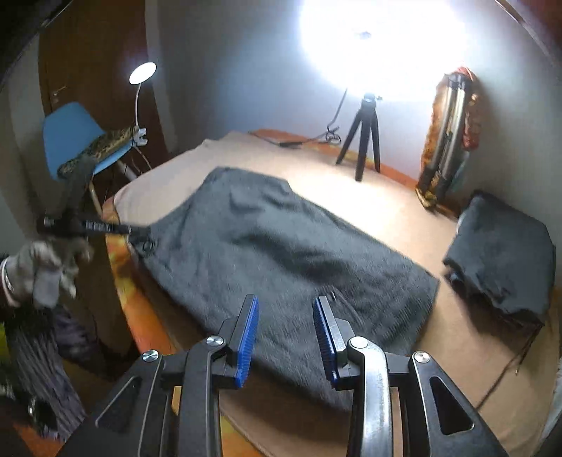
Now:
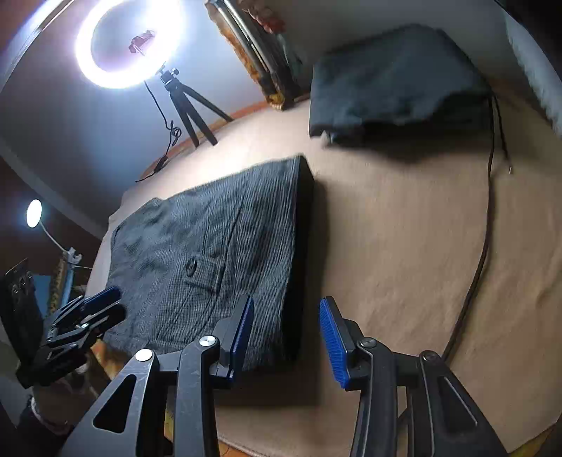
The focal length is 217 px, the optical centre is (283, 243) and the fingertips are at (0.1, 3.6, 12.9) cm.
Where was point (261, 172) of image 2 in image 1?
[418, 275]
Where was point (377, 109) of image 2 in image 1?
[488, 284]
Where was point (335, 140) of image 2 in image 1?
[453, 280]
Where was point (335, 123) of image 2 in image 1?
[465, 273]
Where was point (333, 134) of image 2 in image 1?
[455, 275]
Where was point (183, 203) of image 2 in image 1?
[325, 222]
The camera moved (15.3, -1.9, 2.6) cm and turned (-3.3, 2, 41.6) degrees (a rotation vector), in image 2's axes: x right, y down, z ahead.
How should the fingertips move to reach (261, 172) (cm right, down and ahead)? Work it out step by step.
Same point in image 1: (418, 275)
Lens distortion: too large to triangulate
Estimated depth ≈ 20.0 cm
Right of the camera ≈ -2.2 cm
Down from the camera ≈ -6.8 cm
Offset = (right, down, depth) − fingertips = (-2.2, -6.8, 20.0) − (0.1, 3.6, 12.9) = (-2.3, -10.4, 7.1) cm
Between the fingers? no
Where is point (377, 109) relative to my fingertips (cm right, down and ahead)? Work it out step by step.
Same point in image 1: (488, 284)
Lens distortion: too large to triangulate
Estimated depth ≈ 18.2 cm
Right of the camera ≈ 9.9 cm
Down from the camera ≈ -14.1 cm
Offset = (right, down, depth) − fingertips = (9.9, -14.1, 18.2) − (0.1, 3.6, 12.9) = (9.8, -17.7, 5.3) cm
Between the fingers? no
